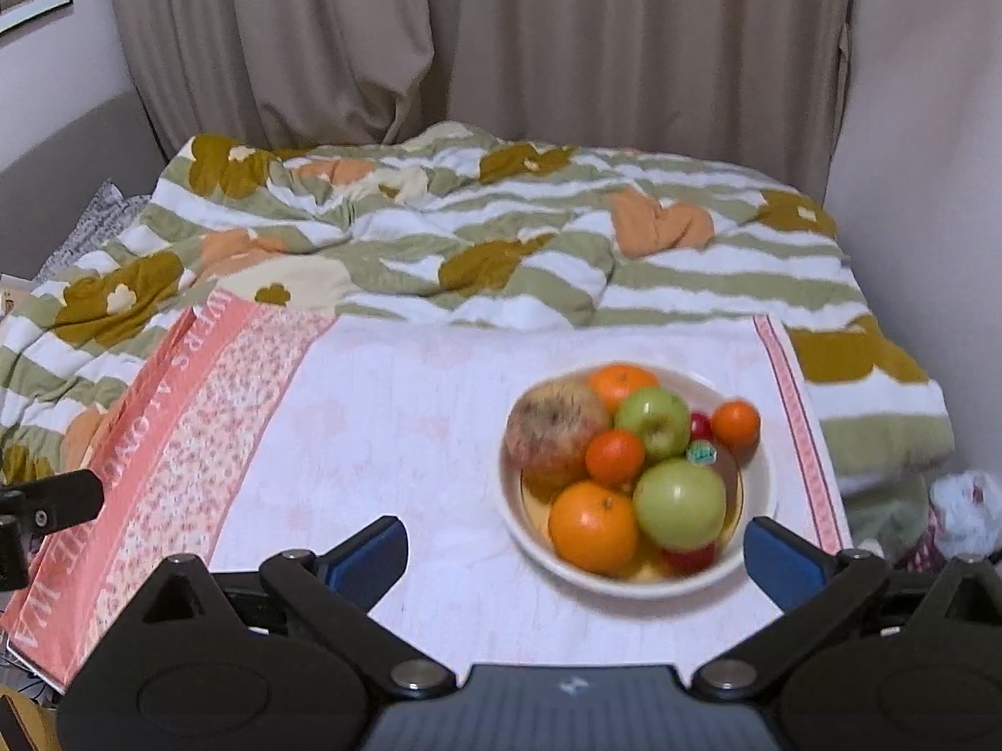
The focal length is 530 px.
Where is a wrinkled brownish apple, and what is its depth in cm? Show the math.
Position in the image: (556, 419)
Opposite edges: (528, 478), (580, 381)
Span in the image = √((580 - 528)² + (478 - 381)²) = 110 px
Physical span ≈ 7.4 cm
Distance = focal length × physical span / span in the image = 530 × 7.4 / 110 = 35.7 cm
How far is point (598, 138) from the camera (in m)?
1.429
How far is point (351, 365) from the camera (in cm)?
47.1
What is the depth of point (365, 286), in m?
0.850
